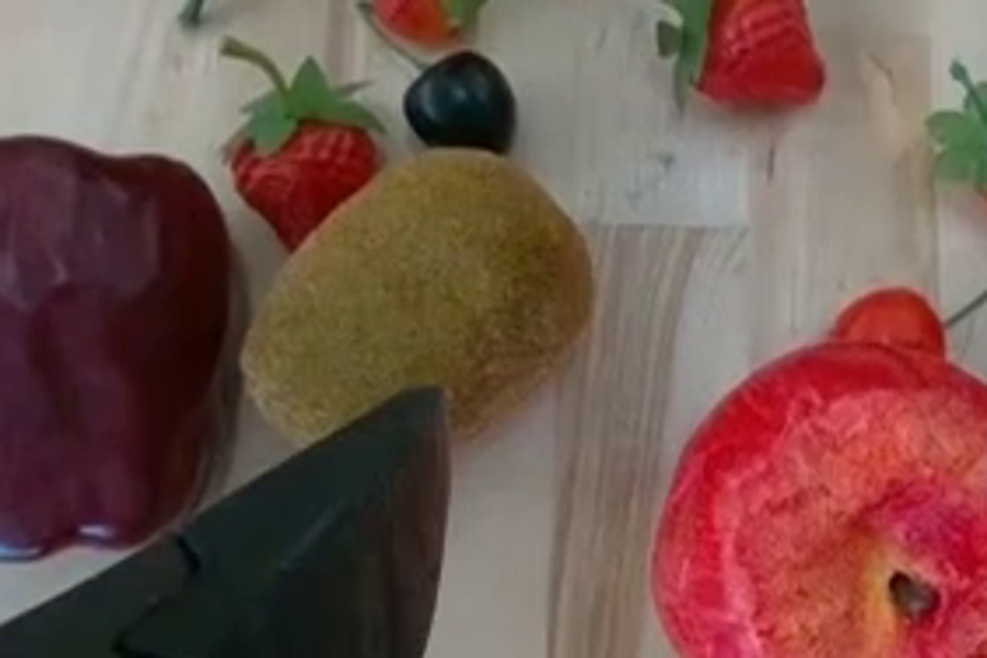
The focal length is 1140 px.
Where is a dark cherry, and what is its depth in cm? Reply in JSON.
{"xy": [463, 99], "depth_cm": 25.3}
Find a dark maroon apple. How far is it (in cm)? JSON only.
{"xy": [57, 341], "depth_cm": 20.8}
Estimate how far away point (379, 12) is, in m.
0.27
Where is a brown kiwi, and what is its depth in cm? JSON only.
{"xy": [421, 285], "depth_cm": 21.2}
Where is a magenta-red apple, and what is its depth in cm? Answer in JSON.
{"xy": [848, 554], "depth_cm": 18.4}
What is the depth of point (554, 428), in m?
0.26
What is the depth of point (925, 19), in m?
0.27
